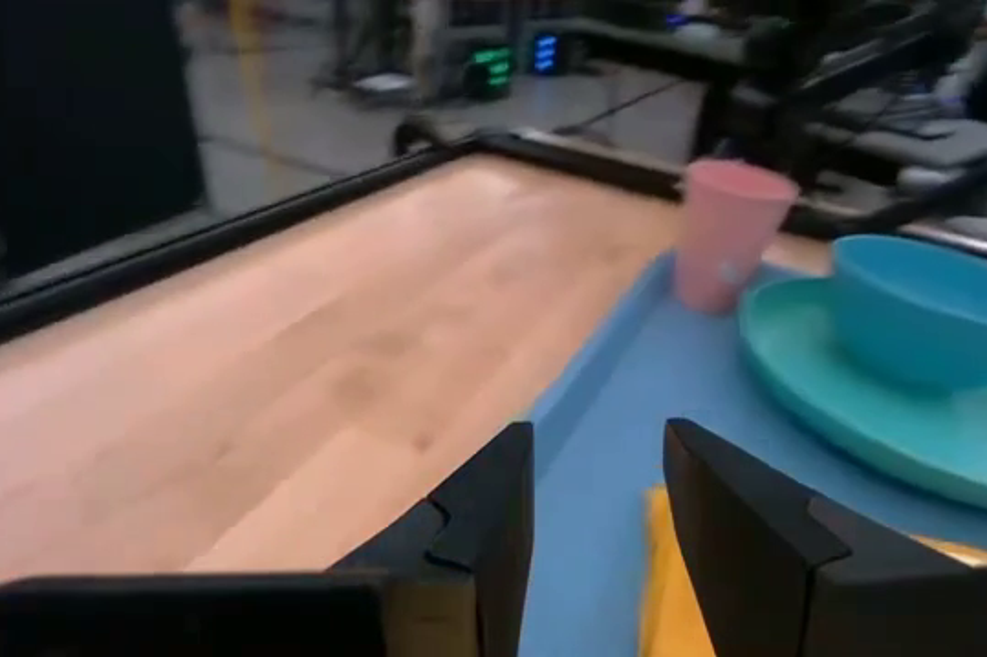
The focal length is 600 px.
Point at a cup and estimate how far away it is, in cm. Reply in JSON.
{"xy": [740, 198], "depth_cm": 43.2}
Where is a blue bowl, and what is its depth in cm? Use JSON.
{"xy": [947, 319], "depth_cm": 34.8}
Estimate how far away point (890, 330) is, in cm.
37.9
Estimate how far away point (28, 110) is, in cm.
171.9
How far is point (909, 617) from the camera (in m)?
0.045
